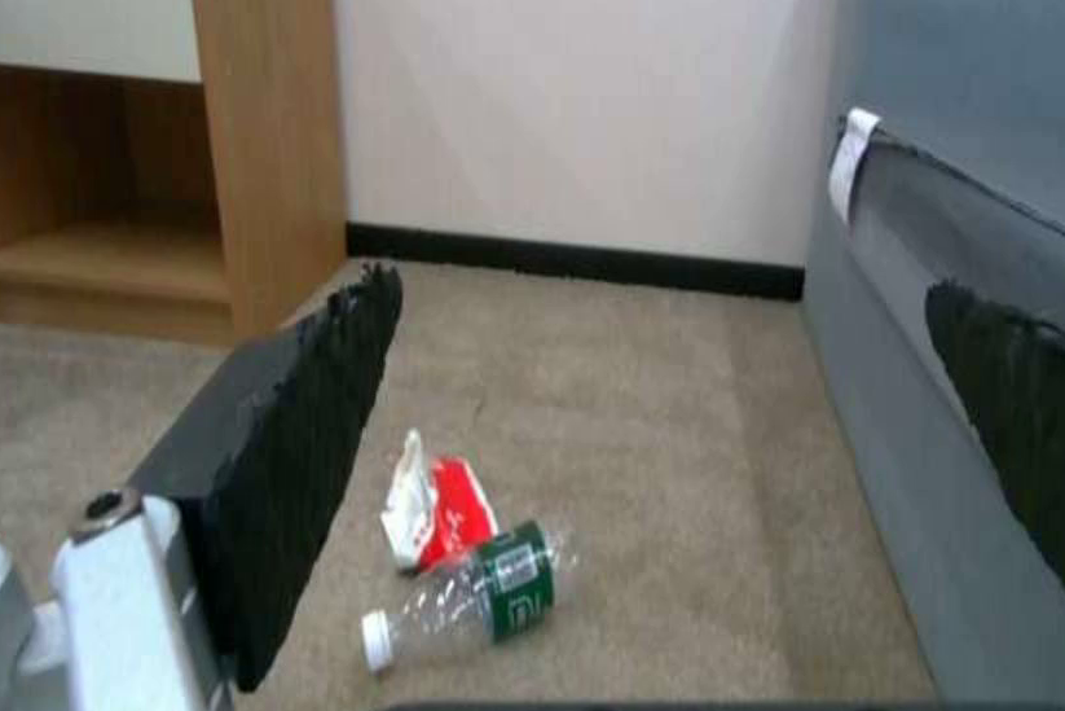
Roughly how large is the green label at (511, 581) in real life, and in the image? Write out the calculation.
Real size ~ 5.3 cm
Opposite edges: (486, 587), (551, 573)
Size in the image = sqrt((551 - 486)**2 + (587 - 573)**2) = 66 px
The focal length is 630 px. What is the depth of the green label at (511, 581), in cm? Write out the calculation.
Depth = focal length * real size / size in the image = 630 * 5.3 / 66 = 50.6 cm
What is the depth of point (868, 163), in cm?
67.1
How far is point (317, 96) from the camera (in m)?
1.028
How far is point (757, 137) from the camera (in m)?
1.067
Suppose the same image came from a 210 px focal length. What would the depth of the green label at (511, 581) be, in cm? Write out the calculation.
Depth = focal length * real size / size in the image = 210 * 5.3 / 66 = 16.9 cm
